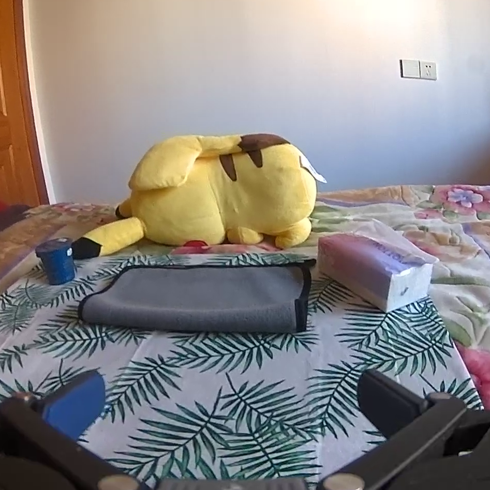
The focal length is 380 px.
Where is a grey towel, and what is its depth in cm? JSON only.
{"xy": [186, 287], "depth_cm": 51.5}
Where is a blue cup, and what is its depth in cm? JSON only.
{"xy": [54, 253], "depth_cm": 55.3}
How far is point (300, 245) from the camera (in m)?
0.705
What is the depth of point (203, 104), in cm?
153.9
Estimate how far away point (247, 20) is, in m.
1.333
